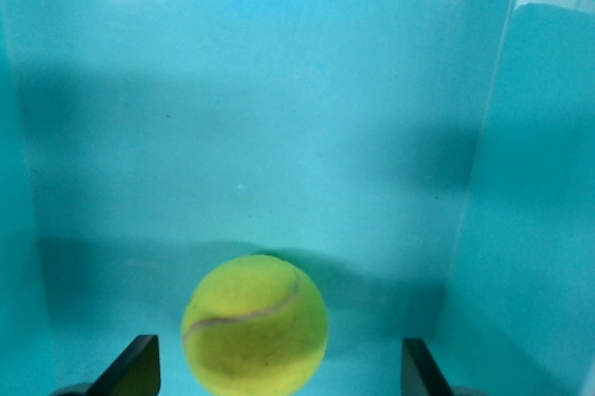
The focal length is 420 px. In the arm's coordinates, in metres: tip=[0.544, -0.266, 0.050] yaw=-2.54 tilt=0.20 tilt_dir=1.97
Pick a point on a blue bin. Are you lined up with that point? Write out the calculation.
Blue bin: pixel (411, 120)
Going straight down, the gripper lands at: (284, 344)
Offset right in the picture ≈ 0.056 m
Offset up in the picture ≈ 0.083 m
Picture right, in the arm's axes = (cos(yaw), sin(yaw)) = (cos(-2.54), sin(-2.54)) = (-0.824, -0.566)
Picture up, in the arm's axes = (-sin(yaw), cos(yaw)) = (0.566, -0.824)
Move = offset right × picture right + offset up × picture up = 0.056 × (-0.824, -0.566) + 0.083 × (0.566, -0.824) = (0.001, -0.100) m
Goal = tip + move = (0.544, -0.266) + (0.001, -0.100) = (0.545, -0.366) m
Distance to move = √(0.001² + (-0.100)²) = 0.100 m
Lined up (within 0.02 m)? 0.100 ≥ 0.02, so no
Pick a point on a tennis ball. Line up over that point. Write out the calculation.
Tennis ball: pixel (255, 318)
Going straight down, the gripper lands at: (284, 344)
Offset right in the picture ≈ -0.011 m
Offset up in the picture ≈ 0.010 m
Picture right, in the arm's axes = (cos(yaw), sin(yaw)) = (cos(-2.54), sin(-2.54)) = (-0.824, -0.566)
Picture up, in the arm's axes = (-sin(yaw), cos(yaw)) = (0.566, -0.824)
Move = offset right × picture right + offset up × picture up = -0.011 × (-0.824, -0.566) + 0.010 × (0.566, -0.824) = (0.015, -0.002) m
Goal = tip + move = (0.544, -0.266) + (0.015, -0.002) = (0.559, -0.268) m
Distance to move = √(0.015² + (-0.002)²) = 0.015 m
Lined up before moving (within 0.02 m)? 0.015 < 0.02, so yes
